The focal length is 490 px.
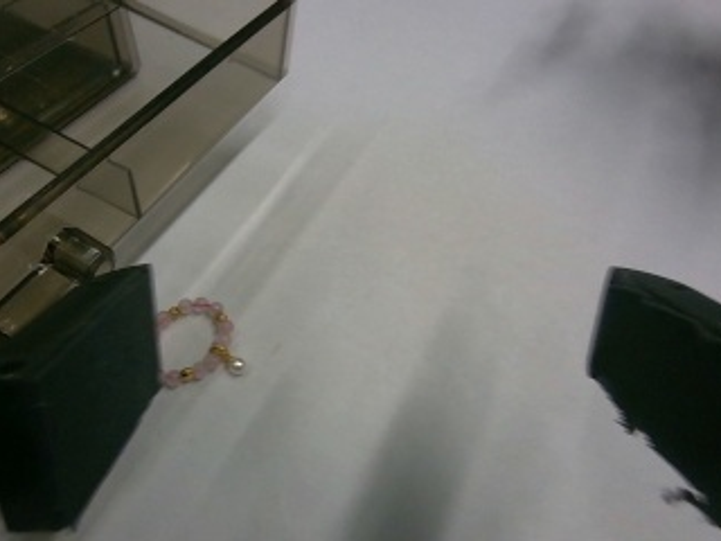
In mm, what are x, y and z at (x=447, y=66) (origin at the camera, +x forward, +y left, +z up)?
(242, -42, 100)

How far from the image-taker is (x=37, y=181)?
16.3 cm

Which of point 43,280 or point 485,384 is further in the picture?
point 485,384

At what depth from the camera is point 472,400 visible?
0.480ft

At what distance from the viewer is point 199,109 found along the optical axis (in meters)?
0.125

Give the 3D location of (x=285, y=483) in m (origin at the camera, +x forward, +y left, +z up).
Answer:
(0.124, 0.019, -0.055)

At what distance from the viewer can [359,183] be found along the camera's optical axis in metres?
0.188

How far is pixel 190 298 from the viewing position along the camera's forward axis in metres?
0.148

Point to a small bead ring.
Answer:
(201,341)

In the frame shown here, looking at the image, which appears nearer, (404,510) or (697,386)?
(697,386)

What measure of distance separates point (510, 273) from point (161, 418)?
0.122 meters

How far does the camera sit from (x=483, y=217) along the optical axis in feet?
0.619

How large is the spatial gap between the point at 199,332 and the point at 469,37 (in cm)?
21.3

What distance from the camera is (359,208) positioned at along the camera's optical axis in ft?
0.593

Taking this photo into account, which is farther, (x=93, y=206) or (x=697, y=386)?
(x=93, y=206)

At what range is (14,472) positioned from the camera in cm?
5.7

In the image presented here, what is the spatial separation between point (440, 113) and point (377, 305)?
0.347 feet

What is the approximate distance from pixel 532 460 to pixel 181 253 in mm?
123
